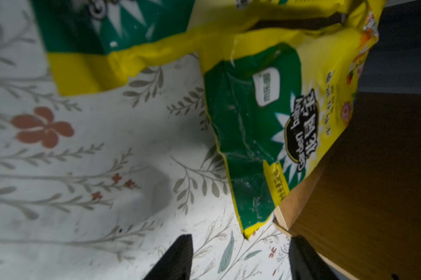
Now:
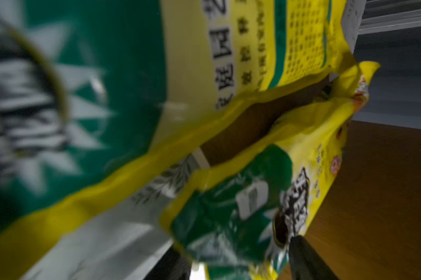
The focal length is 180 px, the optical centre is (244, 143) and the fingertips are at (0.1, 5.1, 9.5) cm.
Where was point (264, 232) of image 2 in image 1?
[277, 135]
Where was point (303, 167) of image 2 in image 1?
[312, 88]
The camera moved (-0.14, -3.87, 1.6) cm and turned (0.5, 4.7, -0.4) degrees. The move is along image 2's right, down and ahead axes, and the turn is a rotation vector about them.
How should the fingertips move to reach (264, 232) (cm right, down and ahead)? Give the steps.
Match in image 1: (277, 135)
Lens distortion: small
Without the rotation = (277, 135) rotated by (-0.5, -4.7, 0.4) degrees = (262, 137)
Parallax in y = 137 - 232 = -95 px
Pixels from centre = 137 - 143 = -6 px
Depth = (focal length × move down - pixels from centre × move ahead) / parallax = (180 × (-3.87) - (-6) × 1.6) / (-95) = (-696.6 - (-9.6)) / (-95) = -687 / (-95) = 7.2 cm
Right of the camera ≈ 0.8 cm
Down from the camera ≈ 3.4 cm
Offset = (right, down, depth) - fingertips = (0.8, 3.4, 7.2) - (0.1, 5.1, 9.5) = (0.7, -1.7, -2.3) cm
Between the fingers? no
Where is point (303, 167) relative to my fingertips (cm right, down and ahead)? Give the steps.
Match in image 1: (312, 88)
Lens distortion: small, but non-square pixels can throw off triangulation
Depth by eye ≈ 8.9 cm
Right of the camera = (x - centre x) × depth / focal length = (303 - 244) × 8.9 / 180 = 2.9 cm
Down from the camera = (y - centre y) × depth / focal length = (167 - 143) × 8.9 / 180 = 1.2 cm
Offset = (right, down, depth) - fingertips = (2.9, 1.2, 8.9) - (0.1, 5.1, 9.5) = (2.8, -3.9, -0.6) cm
Between the fingers? no
